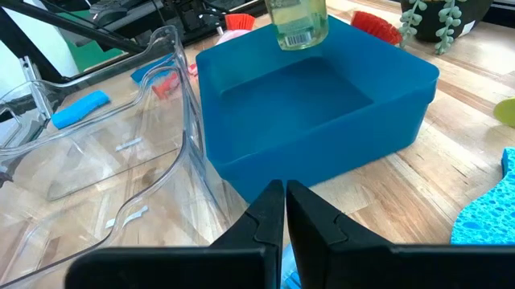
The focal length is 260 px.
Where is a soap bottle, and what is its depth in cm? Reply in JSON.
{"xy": [299, 15], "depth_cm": 28.5}
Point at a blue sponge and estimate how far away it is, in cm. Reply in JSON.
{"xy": [485, 221], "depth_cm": 16.2}
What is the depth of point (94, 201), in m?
0.30
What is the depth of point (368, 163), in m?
0.23
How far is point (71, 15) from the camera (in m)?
0.62
